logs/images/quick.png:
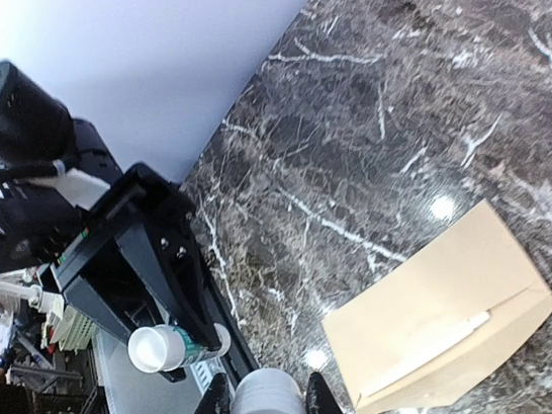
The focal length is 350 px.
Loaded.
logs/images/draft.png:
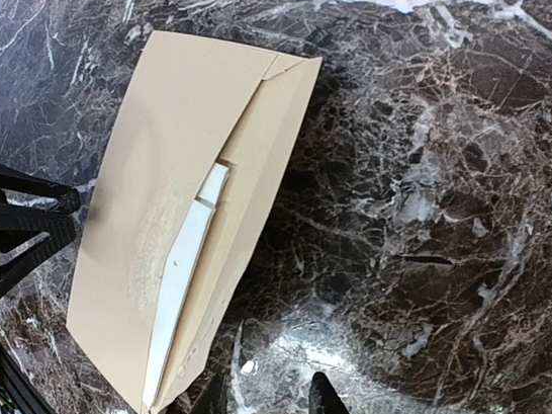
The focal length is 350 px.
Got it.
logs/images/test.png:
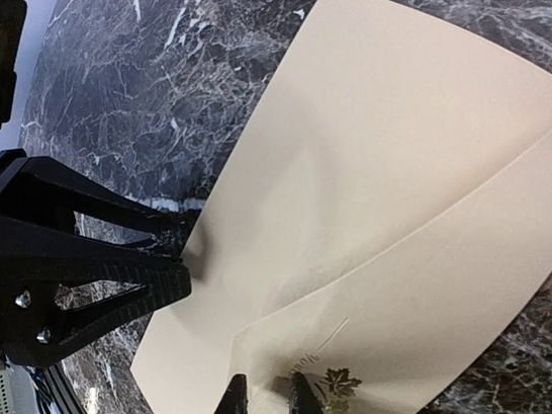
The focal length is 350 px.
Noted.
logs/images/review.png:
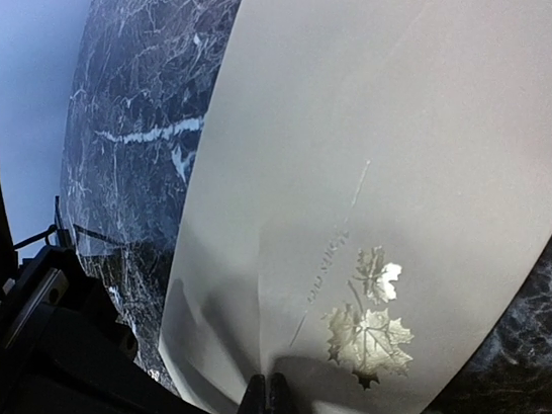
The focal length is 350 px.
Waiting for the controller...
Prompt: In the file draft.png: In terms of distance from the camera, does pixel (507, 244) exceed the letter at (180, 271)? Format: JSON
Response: {"answer": false}

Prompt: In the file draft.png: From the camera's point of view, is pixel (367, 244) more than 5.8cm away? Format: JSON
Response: {"answer": true}

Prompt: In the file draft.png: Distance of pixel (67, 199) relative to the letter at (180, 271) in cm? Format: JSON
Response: {"answer_cm": 10.3}

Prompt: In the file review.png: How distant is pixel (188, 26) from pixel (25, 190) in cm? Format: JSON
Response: {"answer_cm": 55.1}

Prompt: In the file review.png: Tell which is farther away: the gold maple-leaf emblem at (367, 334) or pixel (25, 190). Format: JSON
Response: {"answer": "pixel (25, 190)"}

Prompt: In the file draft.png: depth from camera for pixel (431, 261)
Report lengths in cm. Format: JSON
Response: {"answer_cm": 11.5}

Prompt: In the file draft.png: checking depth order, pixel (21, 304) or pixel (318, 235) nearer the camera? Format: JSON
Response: {"answer": "pixel (318, 235)"}

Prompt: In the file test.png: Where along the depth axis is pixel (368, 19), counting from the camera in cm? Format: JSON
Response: {"answer_cm": 10.2}

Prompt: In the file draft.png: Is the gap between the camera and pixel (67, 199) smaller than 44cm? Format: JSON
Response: {"answer": true}

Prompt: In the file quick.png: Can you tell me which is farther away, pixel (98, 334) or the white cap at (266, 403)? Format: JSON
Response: {"answer": "pixel (98, 334)"}

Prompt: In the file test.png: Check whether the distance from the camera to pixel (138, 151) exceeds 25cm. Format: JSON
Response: {"answer": false}

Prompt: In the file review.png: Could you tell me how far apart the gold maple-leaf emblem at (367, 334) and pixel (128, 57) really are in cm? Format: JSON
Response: {"answer_cm": 23.9}

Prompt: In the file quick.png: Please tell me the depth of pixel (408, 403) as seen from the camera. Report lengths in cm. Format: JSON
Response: {"answer_cm": 25.0}

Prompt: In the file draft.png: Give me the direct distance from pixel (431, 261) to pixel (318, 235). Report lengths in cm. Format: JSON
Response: {"answer_cm": 4.5}

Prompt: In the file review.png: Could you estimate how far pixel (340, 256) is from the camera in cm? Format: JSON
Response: {"answer_cm": 8.1}

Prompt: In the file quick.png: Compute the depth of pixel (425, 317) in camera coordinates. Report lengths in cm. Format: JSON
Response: {"answer_cm": 29.9}

